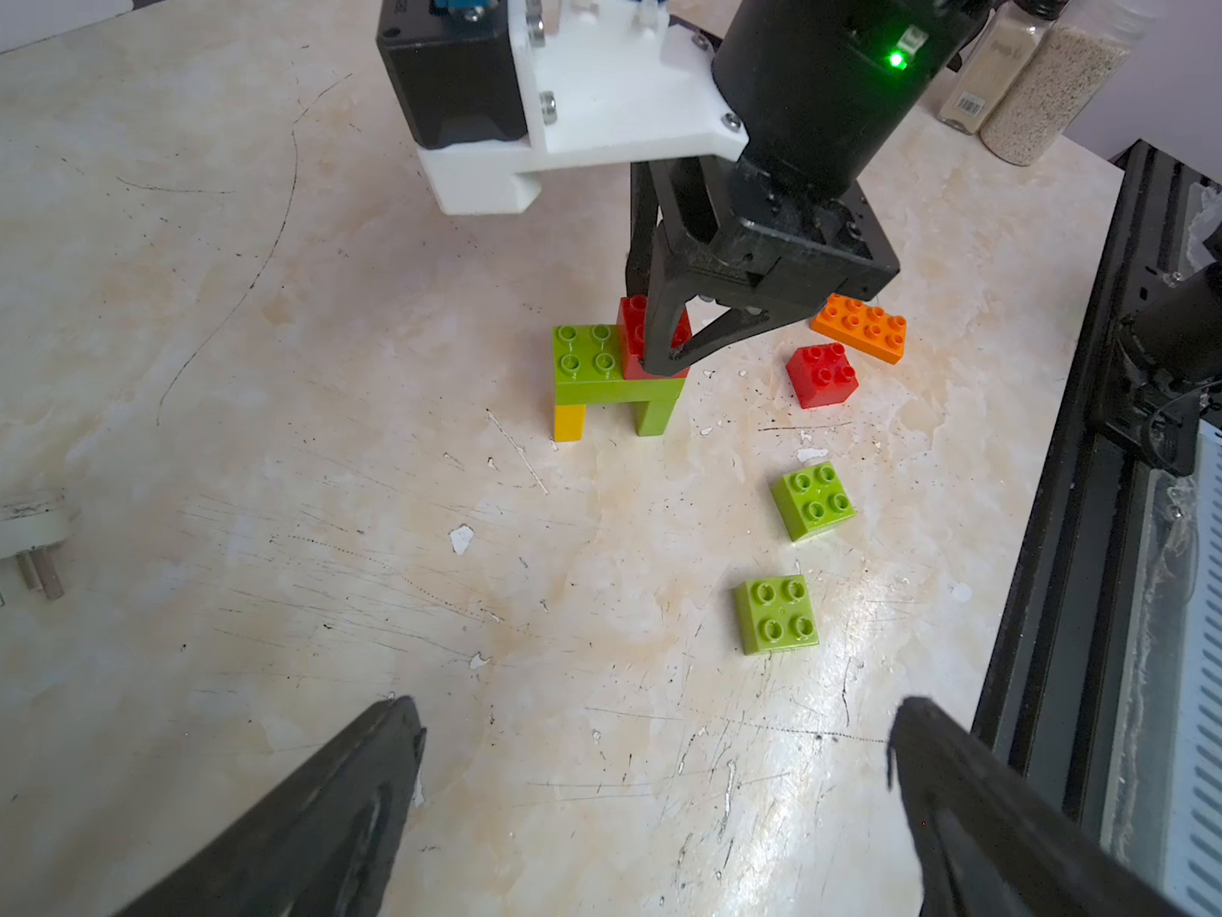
To reach the yellow leg at (571, 412), the small green brick at (774, 609) would have to move horizontally in the image, toward the left.
In this shot, the vertical image direction of the small green brick at (774, 609) with respect to the yellow leg at (571, 412) is down.
The green leg at (652, 412) is the target; the vertical direction the small green brick at (774, 609) needs to travel in the image is up.
